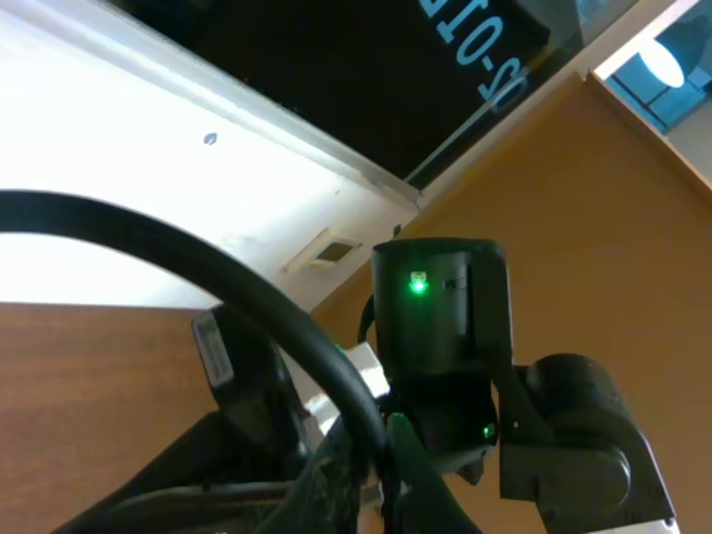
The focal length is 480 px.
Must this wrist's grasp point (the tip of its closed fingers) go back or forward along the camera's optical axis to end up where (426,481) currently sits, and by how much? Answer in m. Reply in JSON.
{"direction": "back", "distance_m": 0.029}

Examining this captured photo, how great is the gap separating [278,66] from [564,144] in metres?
0.571

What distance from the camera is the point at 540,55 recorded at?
2.843ft

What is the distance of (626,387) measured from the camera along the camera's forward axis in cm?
79.5

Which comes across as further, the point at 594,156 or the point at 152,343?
the point at 594,156

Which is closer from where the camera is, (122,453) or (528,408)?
(528,408)

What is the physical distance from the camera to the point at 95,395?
2.095 ft

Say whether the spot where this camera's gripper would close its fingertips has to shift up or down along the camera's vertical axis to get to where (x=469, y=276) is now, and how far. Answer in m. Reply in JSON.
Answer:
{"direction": "up", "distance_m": 0.029}

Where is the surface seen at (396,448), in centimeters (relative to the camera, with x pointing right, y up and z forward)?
(0.7, -3.0, 7.9)

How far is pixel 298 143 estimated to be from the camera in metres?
0.674

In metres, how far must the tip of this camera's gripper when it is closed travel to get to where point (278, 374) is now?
0.068

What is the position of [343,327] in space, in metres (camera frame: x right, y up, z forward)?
(-0.028, -0.142, 1.142)

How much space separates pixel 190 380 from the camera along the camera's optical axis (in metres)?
0.774

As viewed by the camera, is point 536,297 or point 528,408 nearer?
point 528,408

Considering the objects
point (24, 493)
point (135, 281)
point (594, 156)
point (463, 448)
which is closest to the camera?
point (463, 448)

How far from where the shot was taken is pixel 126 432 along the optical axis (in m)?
0.637

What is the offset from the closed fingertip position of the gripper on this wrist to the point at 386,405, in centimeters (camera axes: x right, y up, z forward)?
(1.1, -3.5, 14.3)

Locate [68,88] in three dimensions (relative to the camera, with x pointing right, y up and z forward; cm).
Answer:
(-25.9, 16.2, 44.8)

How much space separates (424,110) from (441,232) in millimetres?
274

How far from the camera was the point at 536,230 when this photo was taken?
0.907 meters

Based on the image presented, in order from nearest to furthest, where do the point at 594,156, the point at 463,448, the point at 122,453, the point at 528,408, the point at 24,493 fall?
1. the point at 528,408
2. the point at 463,448
3. the point at 24,493
4. the point at 122,453
5. the point at 594,156

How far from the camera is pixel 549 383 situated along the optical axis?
0.241 metres

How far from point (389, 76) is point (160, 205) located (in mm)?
376

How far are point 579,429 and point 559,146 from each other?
0.806m

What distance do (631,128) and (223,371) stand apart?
0.907 meters

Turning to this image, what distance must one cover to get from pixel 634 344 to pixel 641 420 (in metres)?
0.126

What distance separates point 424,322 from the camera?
22.4 centimetres
